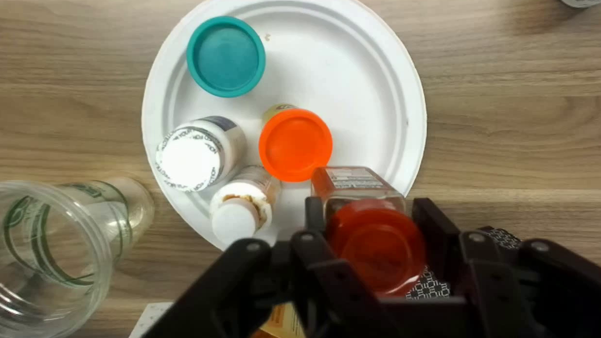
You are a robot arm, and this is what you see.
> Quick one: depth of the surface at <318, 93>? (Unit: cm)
28.8
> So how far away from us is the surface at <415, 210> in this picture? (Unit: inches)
6.8
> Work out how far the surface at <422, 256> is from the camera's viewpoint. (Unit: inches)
5.7
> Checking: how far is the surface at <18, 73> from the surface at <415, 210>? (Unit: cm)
32.5
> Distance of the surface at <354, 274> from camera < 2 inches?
Nope
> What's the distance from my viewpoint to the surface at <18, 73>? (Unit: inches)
11.6
